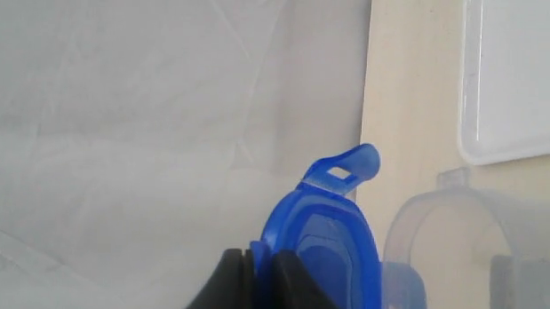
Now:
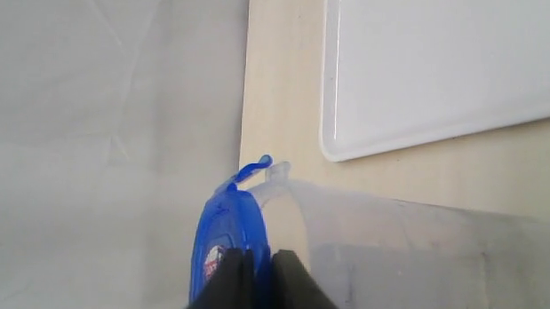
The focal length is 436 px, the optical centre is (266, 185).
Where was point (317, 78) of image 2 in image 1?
[454, 76]
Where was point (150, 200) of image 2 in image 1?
[271, 202]
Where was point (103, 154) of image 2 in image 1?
[229, 157]
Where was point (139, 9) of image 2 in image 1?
[263, 18]
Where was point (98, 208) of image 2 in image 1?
[224, 209]
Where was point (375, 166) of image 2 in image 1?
[530, 171]
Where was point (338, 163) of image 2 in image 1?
[482, 167]
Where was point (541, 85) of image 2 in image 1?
out of view
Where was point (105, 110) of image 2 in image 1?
[231, 116]
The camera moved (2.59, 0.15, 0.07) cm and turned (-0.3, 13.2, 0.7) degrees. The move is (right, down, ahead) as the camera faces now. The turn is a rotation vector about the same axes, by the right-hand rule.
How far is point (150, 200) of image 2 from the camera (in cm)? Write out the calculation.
Same point in image 1: (271, 202)
Lens distortion: small
Without the rotation = (271, 202) rotated by (0.3, -13.2, -0.7) degrees = (169, 201)
Shift in x = 169 − 150 = 19 px
Pixels from centre = 169 − 266 = -97 px
Depth = (focal length × move right − pixels from centre × move ahead) / shift = (436 × 2.59 − (-97) × 0.07) / 19 = (1129.24 − (-6.79)) / 19 = 1136.03 / 19 = 59.8 cm
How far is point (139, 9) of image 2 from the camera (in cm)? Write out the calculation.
Same point in image 1: (263, 18)
Lens distortion: small
Without the rotation = (263, 18) rotated by (0.3, -13.2, -0.7) degrees = (158, 11)
Shift in x = 158 − 139 = 19 px
Pixels from centre = 158 − 266 = -108 px
Depth = (focal length × move right − pixels from centre × move ahead) / shift = (436 × 2.59 − (-108) × 0.07) / 19 = (1129.24 − (-7.56)) / 19 = 1136.8 / 19 = 59.8 cm
